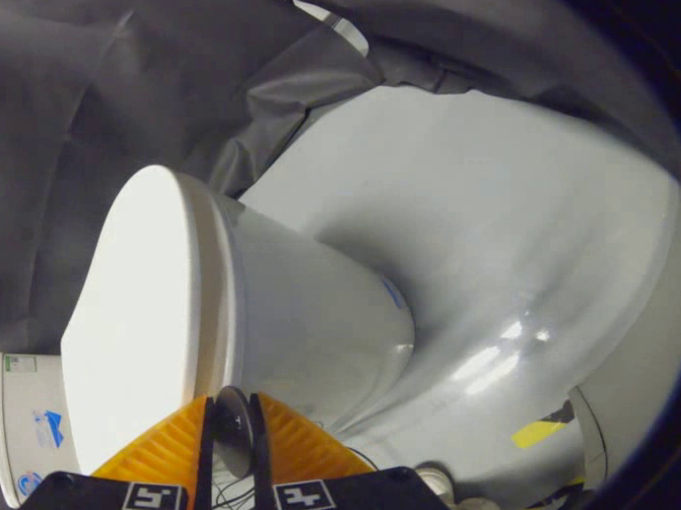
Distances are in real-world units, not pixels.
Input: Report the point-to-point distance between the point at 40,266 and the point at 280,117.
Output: 88.5 centimetres
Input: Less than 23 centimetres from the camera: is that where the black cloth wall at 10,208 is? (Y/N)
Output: N
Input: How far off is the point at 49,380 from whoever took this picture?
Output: 33.3 centimetres
